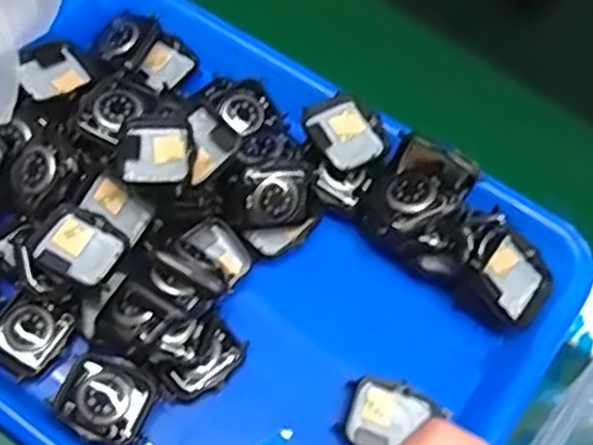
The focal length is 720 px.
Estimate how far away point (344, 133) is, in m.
0.39
